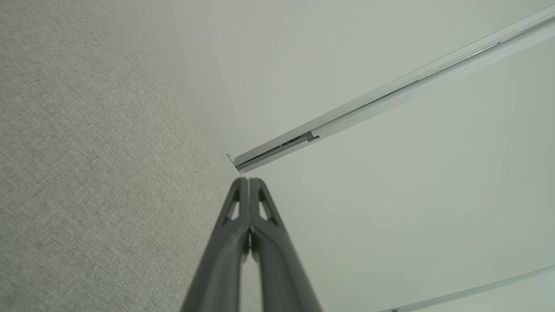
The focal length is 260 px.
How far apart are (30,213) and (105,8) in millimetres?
283

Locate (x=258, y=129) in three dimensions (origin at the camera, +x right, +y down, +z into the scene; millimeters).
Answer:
(-57, -78, 785)

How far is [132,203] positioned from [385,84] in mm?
704

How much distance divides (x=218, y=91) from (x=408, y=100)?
20.80 inches

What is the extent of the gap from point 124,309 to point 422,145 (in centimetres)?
86.8

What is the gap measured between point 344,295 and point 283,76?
1.006m

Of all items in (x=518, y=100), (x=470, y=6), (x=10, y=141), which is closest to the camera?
(x=10, y=141)

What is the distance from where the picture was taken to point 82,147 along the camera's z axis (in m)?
0.177

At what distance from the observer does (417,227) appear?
0.977 meters

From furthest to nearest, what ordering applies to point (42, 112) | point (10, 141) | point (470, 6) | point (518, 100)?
point (518, 100)
point (470, 6)
point (42, 112)
point (10, 141)

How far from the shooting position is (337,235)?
0.999 m

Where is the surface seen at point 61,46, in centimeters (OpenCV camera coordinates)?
(-18.3, -9.4, 20.4)

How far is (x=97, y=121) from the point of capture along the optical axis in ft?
0.656

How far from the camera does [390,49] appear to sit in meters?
0.684

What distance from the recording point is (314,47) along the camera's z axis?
68.0cm

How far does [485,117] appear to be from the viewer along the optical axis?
0.771 m

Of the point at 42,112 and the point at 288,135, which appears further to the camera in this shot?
the point at 288,135

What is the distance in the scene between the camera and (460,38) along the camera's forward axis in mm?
652

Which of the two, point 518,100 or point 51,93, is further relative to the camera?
point 518,100

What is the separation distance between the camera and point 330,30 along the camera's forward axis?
0.662 m

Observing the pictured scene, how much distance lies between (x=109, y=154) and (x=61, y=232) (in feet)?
0.244

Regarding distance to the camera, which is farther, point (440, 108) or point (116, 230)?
point (440, 108)

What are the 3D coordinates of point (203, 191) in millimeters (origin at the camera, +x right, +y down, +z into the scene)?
(-89, 42, 304)
